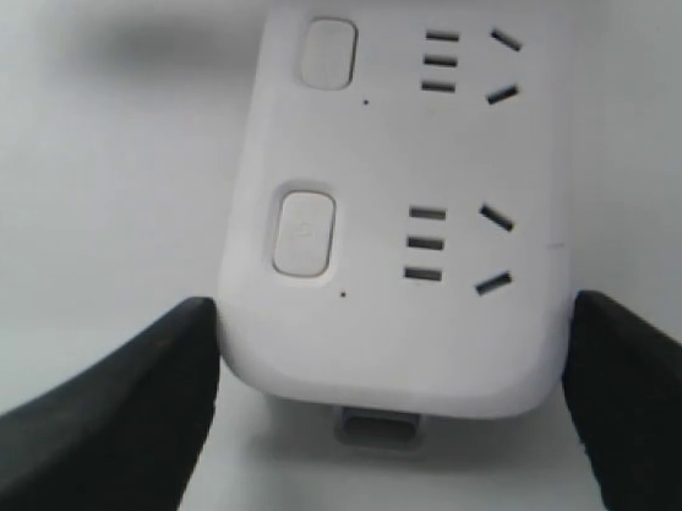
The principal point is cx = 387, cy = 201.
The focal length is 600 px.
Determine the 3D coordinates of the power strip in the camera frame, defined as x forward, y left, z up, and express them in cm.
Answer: (11.0, -0.3, 0.4)
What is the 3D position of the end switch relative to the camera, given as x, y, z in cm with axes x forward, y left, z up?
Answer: (10.8, 1.5, -0.5)
